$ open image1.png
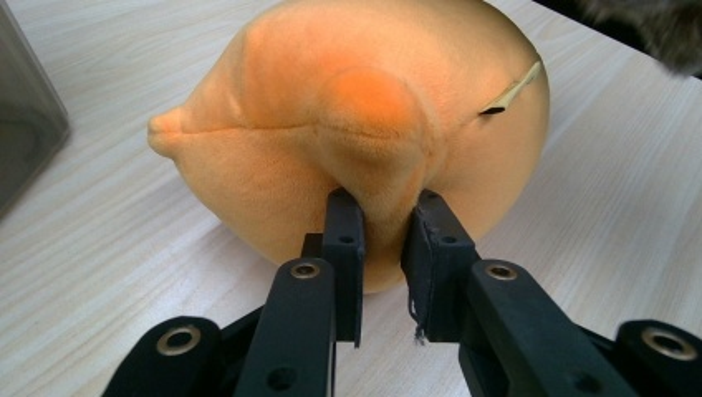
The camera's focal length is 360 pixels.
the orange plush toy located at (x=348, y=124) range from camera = 78mm
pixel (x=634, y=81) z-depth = 279mm
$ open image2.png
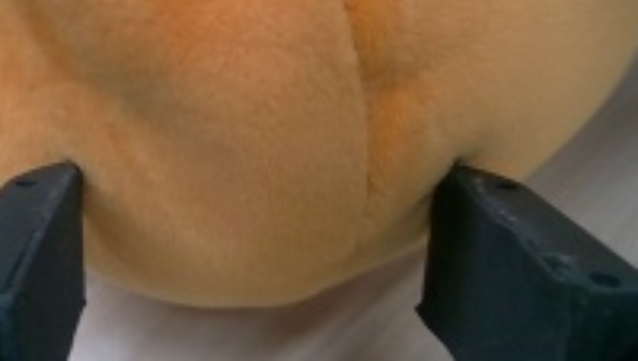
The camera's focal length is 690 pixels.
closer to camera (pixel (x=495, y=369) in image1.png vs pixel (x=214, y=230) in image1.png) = pixel (x=495, y=369) in image1.png
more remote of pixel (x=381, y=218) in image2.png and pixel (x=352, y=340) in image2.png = pixel (x=352, y=340) in image2.png
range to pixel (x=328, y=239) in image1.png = 76mm
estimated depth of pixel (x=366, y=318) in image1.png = 157mm
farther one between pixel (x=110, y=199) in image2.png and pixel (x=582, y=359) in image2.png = pixel (x=110, y=199) in image2.png
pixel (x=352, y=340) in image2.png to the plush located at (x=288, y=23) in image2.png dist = 76mm
